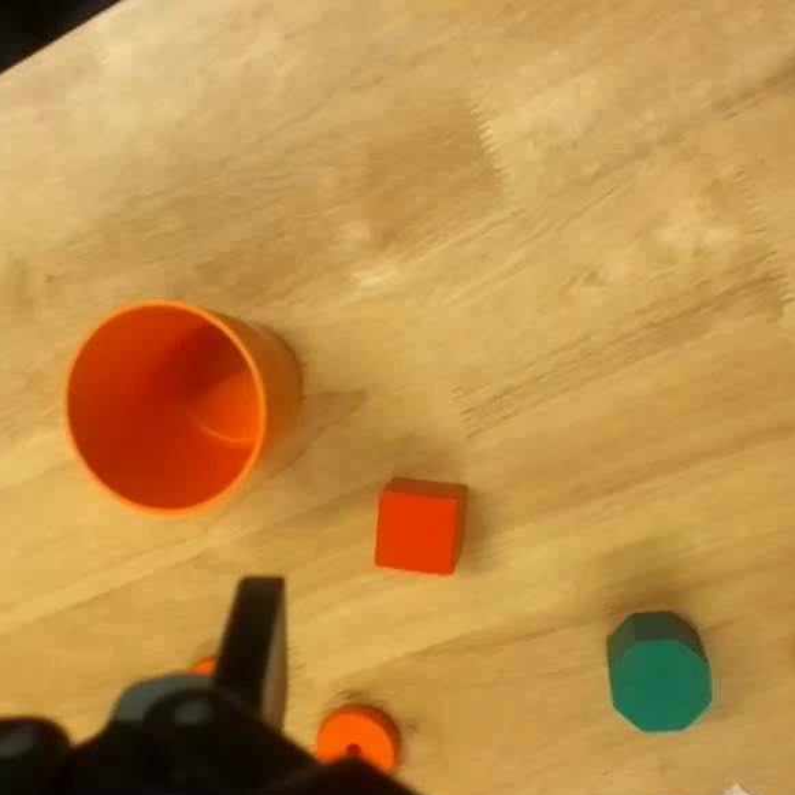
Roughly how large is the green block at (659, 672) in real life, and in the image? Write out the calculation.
Actual size ≈ 4.6 cm
Edges: (656, 613), (663, 731)
Size in pixels = √((663 − 656)² + (731 − 613)²) = 118 px
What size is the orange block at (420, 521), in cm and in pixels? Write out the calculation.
Actual size ≈ 3.7 cm
Edges: (415, 571), (425, 480)
Size in pixels = √((425 − 415)² + (571 − 480)²) = 92 px
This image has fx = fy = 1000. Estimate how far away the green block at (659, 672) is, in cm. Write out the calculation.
Distance from the camera = focal length × actual size ÷ size in pixels = 1000 × 4.6 ÷ 118 = 39.0 cm
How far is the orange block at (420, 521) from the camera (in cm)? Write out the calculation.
Distance from the camera = focal length × actual size ÷ size in pixels = 1000 × 3.7 ÷ 92 = 40.2 cm
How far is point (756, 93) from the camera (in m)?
0.371
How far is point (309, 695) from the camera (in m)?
0.460
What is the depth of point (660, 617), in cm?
41.0
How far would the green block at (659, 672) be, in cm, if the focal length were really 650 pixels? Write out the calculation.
Distance from the camera = focal length × actual size ÷ size in pixels = 650 × 4.6 ÷ 118 = 25.3 cm
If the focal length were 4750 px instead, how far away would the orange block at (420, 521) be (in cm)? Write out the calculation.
Distance from the camera = focal length × actual size ÷ size in pixels = 4750 × 3.7 ÷ 92 = 191.0 cm
